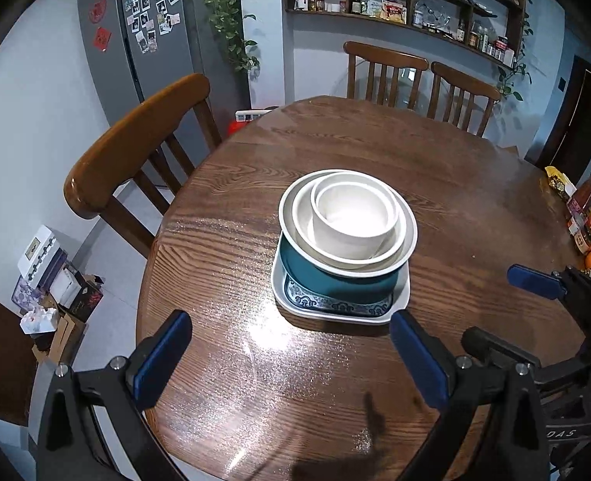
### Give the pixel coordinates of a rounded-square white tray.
(289, 297)

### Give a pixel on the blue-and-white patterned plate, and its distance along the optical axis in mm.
(331, 303), 215 mm

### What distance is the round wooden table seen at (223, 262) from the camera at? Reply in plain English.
The camera is separated from the round wooden table seen at (223, 262) by 268 mm.

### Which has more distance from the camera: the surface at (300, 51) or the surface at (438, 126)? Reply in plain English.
Between the surface at (438, 126) and the surface at (300, 51), the object deeper in the scene is the surface at (300, 51).

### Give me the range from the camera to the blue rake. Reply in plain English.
This image doesn't seem to have a blue rake in it.

